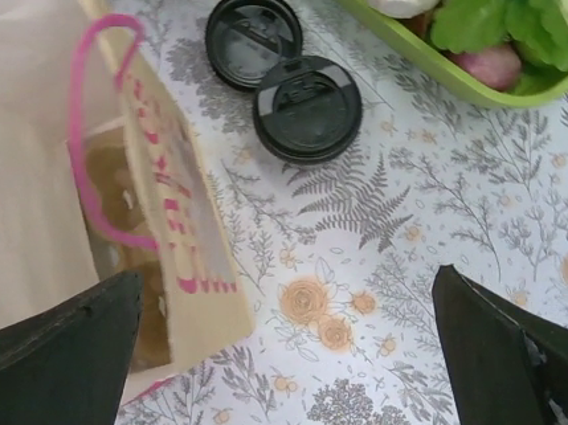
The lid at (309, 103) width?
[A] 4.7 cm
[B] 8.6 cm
B
